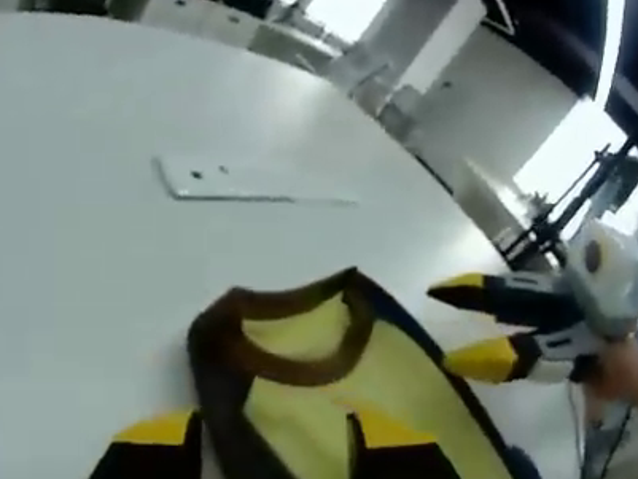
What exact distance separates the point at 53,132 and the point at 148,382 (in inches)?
9.10

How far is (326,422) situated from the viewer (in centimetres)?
17.4

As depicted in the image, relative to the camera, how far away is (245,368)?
0.17 meters

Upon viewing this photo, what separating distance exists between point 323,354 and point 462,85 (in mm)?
5286

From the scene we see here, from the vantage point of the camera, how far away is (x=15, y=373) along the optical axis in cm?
9.7

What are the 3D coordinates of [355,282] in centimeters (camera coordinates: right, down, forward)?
(2.9, 3.4, 26.8)

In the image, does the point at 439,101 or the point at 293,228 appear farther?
the point at 439,101

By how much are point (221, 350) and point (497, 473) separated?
0.25 metres

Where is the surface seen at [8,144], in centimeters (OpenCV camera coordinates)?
(-24.1, -8.6, 17.6)

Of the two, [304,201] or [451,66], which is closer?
[304,201]

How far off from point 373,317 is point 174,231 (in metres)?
0.16

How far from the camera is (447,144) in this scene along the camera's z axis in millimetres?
4648

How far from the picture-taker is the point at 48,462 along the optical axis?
0.270 feet

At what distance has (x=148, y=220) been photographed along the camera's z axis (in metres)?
0.21

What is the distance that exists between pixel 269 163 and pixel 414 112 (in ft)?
12.38

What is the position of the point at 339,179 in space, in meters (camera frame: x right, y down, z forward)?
(0.029, -0.083, 0.458)

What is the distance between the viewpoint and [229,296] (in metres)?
0.17

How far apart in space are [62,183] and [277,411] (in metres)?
0.21

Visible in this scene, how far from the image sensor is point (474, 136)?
14.353 ft

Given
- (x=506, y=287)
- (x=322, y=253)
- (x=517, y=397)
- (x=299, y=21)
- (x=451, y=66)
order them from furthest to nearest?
(x=451, y=66) > (x=299, y=21) > (x=517, y=397) > (x=322, y=253) > (x=506, y=287)

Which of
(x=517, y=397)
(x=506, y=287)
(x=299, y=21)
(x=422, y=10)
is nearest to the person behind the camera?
(x=506, y=287)

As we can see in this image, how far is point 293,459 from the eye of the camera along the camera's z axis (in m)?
0.15

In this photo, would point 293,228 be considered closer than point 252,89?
Yes
